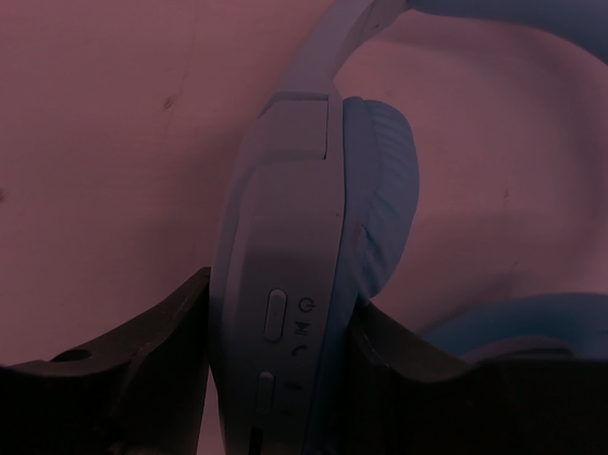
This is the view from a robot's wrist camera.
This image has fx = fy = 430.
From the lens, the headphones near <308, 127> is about 112 mm away.
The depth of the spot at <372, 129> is 118 mm.
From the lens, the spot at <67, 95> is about 157 mm away.
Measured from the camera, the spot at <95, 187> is 162 mm away.
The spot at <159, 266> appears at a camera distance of 170 mm.
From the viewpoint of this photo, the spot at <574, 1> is 150 mm away.
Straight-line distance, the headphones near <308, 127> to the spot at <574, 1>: 113 mm.
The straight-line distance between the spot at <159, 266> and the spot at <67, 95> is 74 mm.
